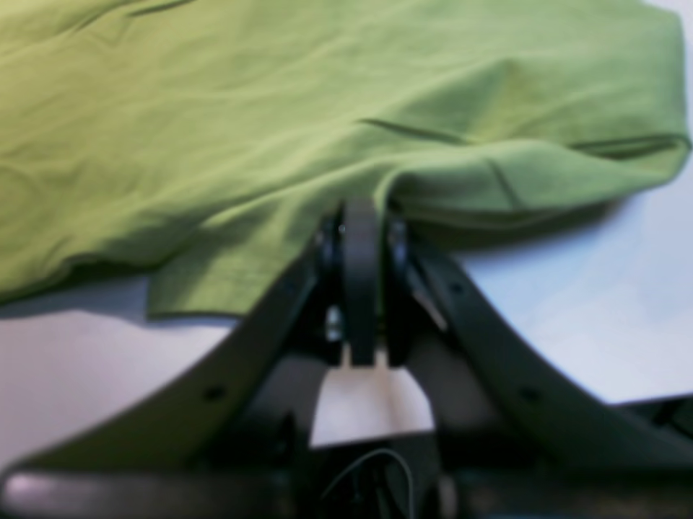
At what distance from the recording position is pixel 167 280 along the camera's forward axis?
16.0 centimetres

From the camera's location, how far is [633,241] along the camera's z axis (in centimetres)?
13.6

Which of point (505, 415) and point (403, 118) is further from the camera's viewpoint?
point (403, 118)

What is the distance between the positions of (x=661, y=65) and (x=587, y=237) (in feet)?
0.21

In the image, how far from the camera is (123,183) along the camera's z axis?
18.8 centimetres

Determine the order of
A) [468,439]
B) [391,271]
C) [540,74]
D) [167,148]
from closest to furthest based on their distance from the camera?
[468,439]
[391,271]
[540,74]
[167,148]

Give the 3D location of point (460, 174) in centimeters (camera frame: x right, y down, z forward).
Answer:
(3.5, -2.6, 11.8)

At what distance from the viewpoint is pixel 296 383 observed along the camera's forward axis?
7.8 centimetres

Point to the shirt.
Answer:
(202,131)

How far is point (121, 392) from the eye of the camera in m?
0.16

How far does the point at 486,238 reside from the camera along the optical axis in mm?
145

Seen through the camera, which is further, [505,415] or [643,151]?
[643,151]

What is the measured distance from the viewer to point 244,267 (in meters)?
0.15

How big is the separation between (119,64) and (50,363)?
6.81 inches

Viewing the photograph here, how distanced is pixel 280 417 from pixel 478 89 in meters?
0.13

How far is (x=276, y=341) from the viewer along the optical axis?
7.0cm

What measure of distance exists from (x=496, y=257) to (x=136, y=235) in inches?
5.33

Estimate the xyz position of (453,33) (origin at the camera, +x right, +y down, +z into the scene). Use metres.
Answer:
(0.050, -0.106, 0.181)
